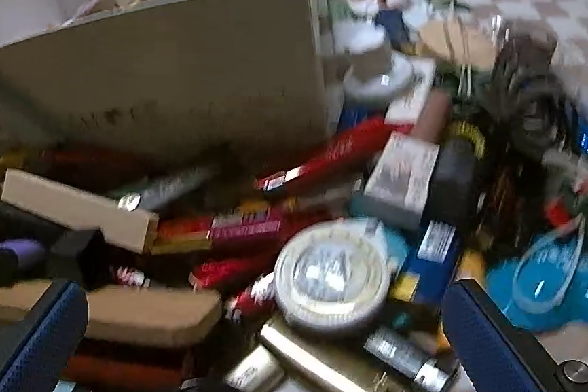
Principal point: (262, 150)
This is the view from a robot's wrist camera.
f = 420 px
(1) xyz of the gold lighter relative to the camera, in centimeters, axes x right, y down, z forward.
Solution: (2.9, 8.8, 15.7)
